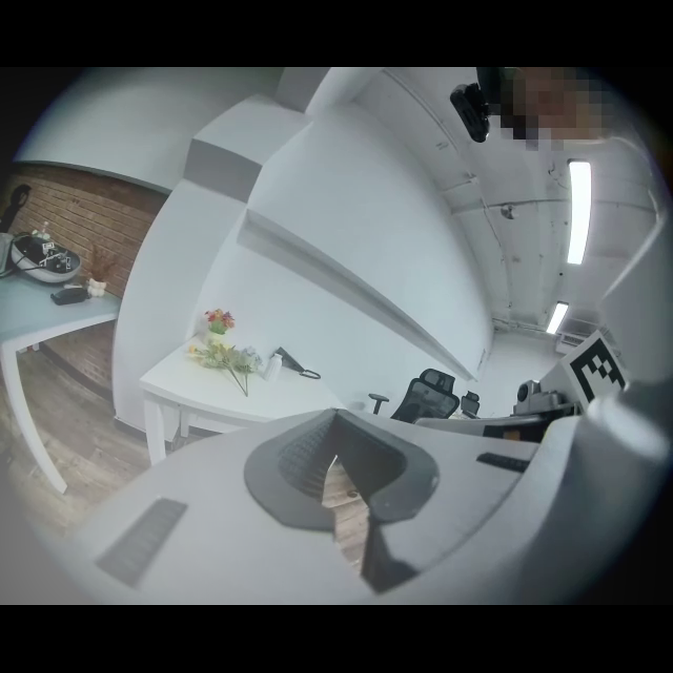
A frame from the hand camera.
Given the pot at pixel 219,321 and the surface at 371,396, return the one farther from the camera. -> The surface at 371,396.
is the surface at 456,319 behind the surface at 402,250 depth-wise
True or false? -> True.
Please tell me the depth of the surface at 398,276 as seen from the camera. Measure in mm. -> 1174 millimetres.
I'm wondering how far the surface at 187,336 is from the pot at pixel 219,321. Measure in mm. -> 173 millimetres.
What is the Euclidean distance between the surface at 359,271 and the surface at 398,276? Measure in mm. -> 388 millimetres.
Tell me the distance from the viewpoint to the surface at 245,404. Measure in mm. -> 434 millimetres.
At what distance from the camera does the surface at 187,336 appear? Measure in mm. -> 600 millimetres.
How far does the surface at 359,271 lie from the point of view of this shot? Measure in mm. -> 995 millimetres.
